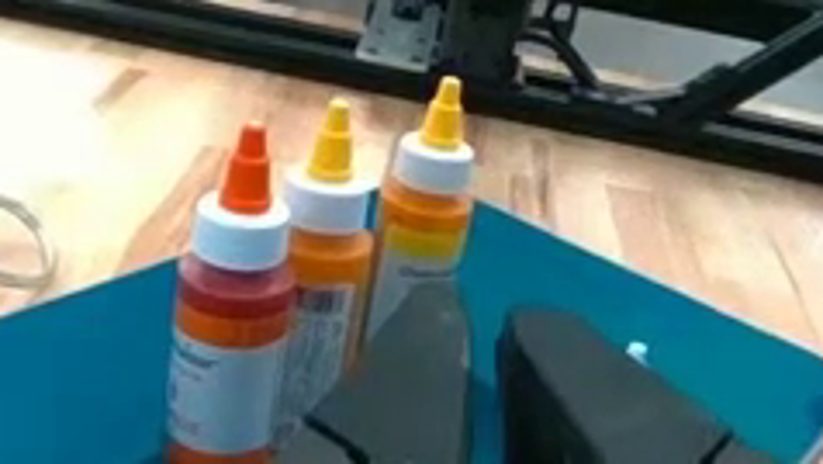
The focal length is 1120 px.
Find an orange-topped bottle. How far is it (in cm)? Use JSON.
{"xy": [233, 271], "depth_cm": 33.2}
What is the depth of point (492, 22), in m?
0.85
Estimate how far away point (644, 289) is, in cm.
40.7
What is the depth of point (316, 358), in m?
0.37
